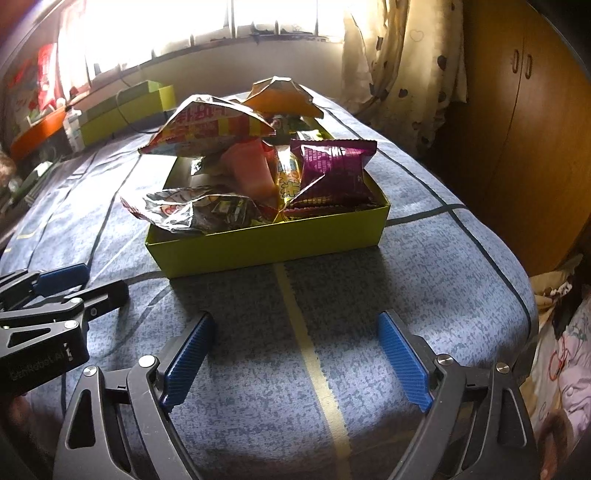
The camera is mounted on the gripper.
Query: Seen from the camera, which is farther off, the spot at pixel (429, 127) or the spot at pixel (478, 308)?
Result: spot at pixel (429, 127)
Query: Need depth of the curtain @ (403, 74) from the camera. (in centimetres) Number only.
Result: 56.6
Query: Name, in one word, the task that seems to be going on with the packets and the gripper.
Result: Sorting
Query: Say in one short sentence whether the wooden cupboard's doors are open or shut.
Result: The cupboard doors are shut.
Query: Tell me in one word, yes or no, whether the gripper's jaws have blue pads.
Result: Yes
